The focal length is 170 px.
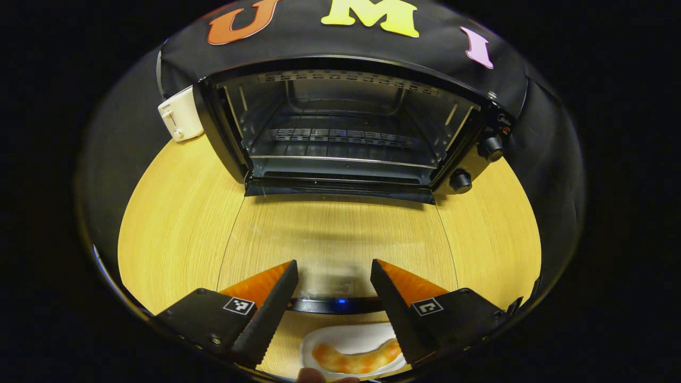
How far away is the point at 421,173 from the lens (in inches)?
8.02

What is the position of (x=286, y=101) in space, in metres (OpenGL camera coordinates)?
(-0.100, 0.204, -0.269)

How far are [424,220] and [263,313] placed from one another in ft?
0.698

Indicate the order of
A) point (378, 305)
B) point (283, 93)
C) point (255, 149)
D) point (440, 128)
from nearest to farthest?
point (378, 305), point (440, 128), point (255, 149), point (283, 93)

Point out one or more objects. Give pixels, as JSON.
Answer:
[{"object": "food", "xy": [355, 361]}, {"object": "oven", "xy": [346, 127]}, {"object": "white plate", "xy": [340, 340]}]

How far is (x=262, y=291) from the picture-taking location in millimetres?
88

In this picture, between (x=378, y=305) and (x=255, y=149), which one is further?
(x=255, y=149)

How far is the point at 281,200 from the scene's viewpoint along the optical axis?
0.213 metres

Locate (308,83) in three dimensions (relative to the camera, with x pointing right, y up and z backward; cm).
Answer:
(-5.6, 23.5, -24.7)

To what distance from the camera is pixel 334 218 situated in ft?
0.662

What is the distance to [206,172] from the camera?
23.6cm

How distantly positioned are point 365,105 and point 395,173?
185 mm

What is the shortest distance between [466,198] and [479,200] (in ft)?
0.125

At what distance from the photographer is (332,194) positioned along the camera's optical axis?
22.1cm

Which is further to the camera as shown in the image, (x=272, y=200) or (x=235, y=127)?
(x=272, y=200)

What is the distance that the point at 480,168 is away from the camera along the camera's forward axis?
0.488ft

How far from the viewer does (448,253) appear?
6.96 inches

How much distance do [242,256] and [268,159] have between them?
143 mm
